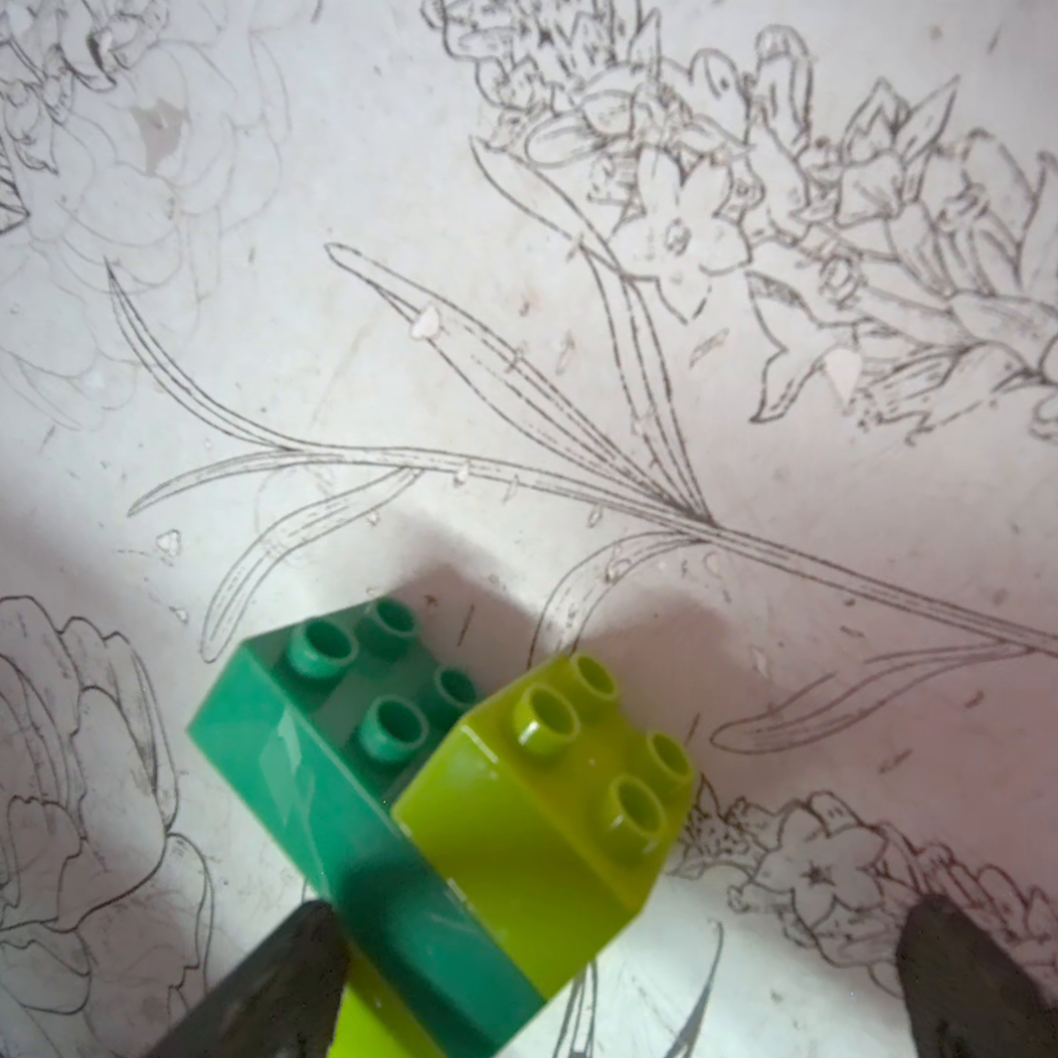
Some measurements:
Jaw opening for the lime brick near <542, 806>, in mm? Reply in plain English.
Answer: From the image, the width of the lime brick near <542, 806> is estimated at 31 millimeters.
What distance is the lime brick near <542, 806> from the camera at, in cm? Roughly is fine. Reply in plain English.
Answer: From where the picture was taken, the lime brick near <542, 806> is about 8 centimeters away.
